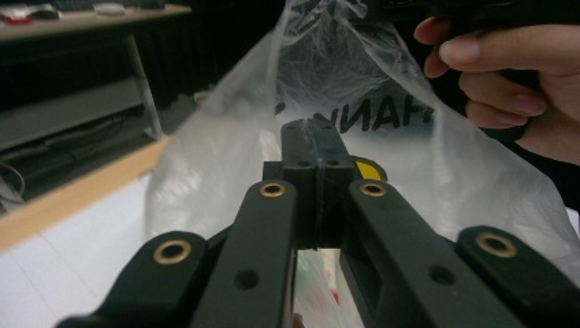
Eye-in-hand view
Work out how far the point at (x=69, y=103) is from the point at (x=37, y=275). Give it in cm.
142.8 cm
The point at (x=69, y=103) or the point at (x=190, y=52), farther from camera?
the point at (x=190, y=52)
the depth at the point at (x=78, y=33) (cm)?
88.4 cm
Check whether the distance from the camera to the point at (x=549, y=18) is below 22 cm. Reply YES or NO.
YES
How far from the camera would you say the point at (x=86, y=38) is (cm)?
90.6 cm
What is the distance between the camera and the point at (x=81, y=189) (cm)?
41.5 cm
